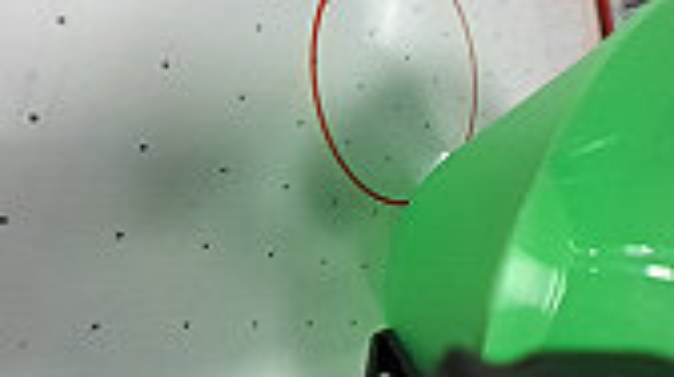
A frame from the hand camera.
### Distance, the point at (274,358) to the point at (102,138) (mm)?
I'd say 92 millimetres.

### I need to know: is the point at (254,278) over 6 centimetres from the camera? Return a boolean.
true

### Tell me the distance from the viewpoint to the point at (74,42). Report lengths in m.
I'd say 0.094 metres.

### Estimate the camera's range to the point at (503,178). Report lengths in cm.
The camera is 9.7 centimetres from the point at (503,178).

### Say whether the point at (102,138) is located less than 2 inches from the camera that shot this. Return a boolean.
false

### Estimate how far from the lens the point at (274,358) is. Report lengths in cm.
13.1 centimetres or so.

